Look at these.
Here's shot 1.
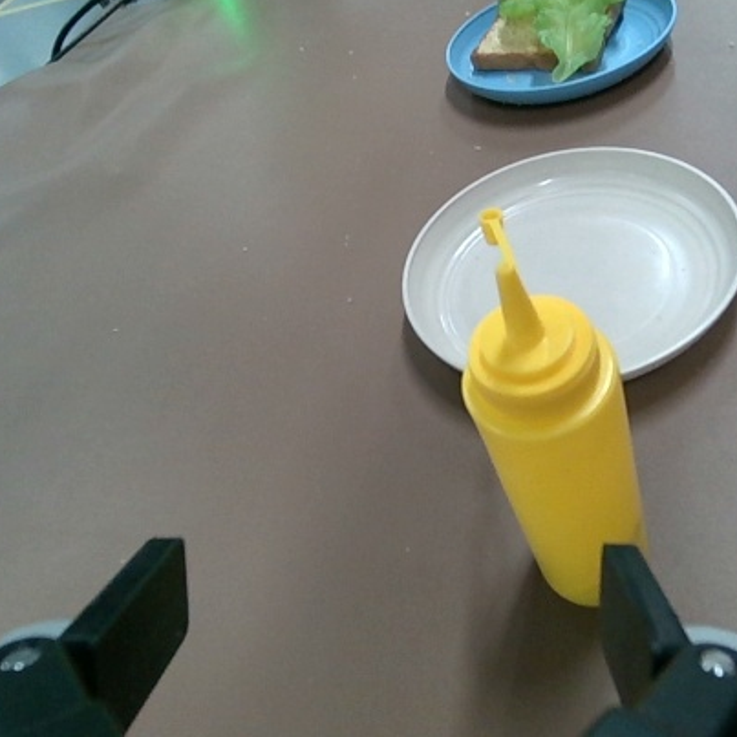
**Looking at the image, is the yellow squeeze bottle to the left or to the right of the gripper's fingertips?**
Right.

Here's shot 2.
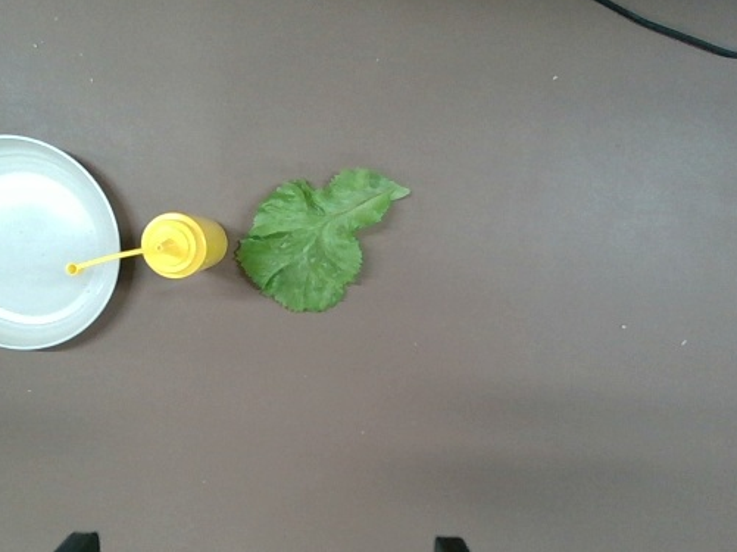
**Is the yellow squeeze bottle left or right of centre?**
Left.

